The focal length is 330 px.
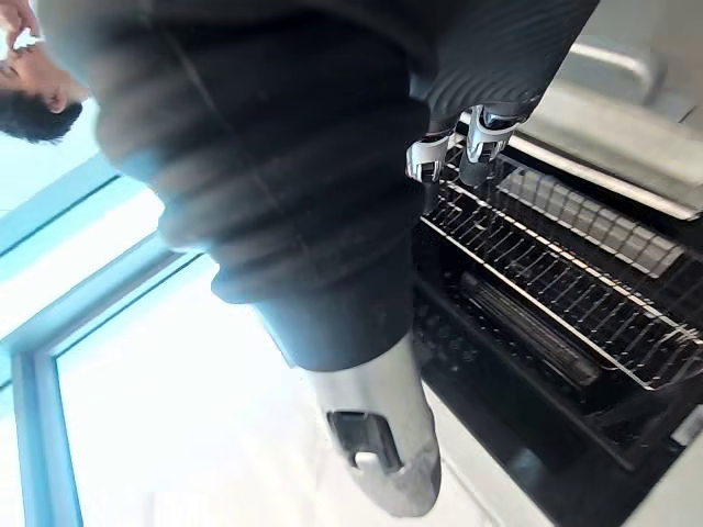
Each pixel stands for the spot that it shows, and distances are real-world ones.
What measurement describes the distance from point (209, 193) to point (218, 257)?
1.2 centimetres

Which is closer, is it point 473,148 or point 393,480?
point 393,480

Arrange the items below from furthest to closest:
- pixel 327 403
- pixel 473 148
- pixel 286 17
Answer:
pixel 473 148, pixel 327 403, pixel 286 17

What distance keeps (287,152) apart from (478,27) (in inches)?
1.86

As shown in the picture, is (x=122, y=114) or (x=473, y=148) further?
(x=473, y=148)

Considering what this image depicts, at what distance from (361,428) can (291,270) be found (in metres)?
0.038

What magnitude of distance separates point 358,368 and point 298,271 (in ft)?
0.077

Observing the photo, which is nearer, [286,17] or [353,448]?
[286,17]

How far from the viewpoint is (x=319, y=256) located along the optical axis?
0.197ft

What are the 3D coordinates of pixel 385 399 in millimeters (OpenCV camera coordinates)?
(9, 26, 70)

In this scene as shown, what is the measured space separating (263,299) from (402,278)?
2.8 centimetres

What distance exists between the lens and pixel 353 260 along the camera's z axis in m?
0.061

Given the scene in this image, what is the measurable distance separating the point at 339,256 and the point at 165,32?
1.65 inches

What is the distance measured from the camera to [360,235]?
0.199 feet

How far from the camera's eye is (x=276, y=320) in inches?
2.59

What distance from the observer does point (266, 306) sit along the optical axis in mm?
65

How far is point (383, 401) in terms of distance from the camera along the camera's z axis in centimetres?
7.1

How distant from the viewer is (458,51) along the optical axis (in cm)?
6.6

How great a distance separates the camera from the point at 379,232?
61mm

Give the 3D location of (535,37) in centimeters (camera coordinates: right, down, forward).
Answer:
(4.6, -5.7, 7.8)

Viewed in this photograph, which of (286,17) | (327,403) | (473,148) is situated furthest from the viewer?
(473,148)

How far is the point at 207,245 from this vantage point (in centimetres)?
6.3

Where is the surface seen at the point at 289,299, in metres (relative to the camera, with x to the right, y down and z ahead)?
(-0.010, 0.004, 0.063)
